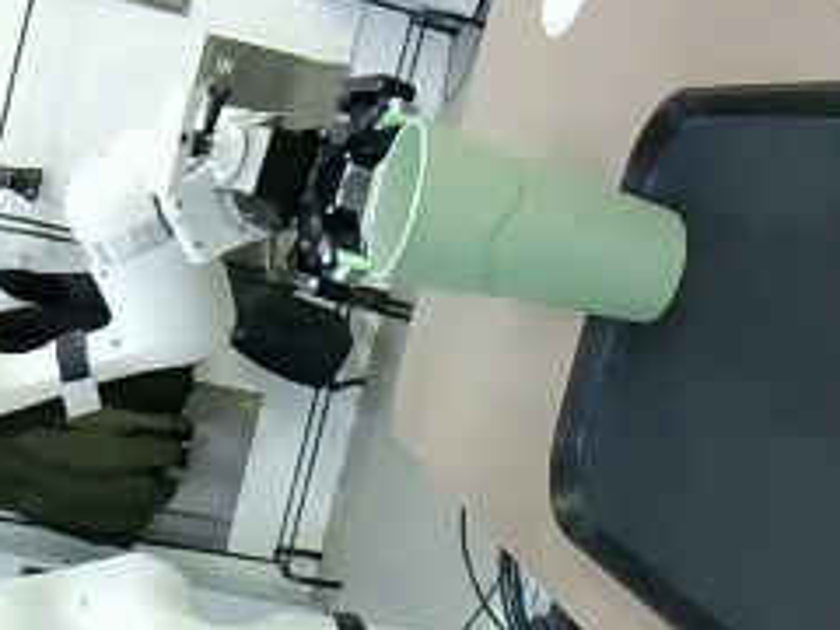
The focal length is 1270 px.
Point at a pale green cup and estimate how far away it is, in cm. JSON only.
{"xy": [467, 218], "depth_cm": 62.2}
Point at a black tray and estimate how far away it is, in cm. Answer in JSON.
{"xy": [754, 439], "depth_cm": 57.7}
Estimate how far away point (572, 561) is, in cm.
73.9
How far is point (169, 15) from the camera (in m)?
4.140
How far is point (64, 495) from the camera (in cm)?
409.8
